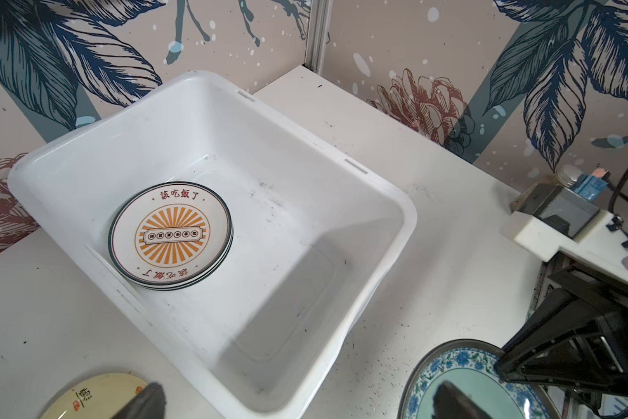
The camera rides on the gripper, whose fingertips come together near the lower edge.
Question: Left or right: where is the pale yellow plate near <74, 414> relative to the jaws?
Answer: left

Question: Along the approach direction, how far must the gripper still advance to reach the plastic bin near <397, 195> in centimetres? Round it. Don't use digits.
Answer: twenty-nine centimetres

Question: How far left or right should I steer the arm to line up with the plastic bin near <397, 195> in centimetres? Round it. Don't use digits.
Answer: right by fourteen centimetres

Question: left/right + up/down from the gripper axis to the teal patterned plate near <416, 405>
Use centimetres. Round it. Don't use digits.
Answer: right by nine centimetres / down by eleven centimetres

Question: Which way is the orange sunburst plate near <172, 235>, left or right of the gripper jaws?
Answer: left

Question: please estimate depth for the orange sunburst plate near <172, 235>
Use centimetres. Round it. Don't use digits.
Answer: forty-five centimetres

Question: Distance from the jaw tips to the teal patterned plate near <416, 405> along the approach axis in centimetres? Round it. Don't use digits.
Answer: seven centimetres

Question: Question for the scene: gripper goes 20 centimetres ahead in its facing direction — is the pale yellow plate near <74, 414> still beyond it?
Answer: no

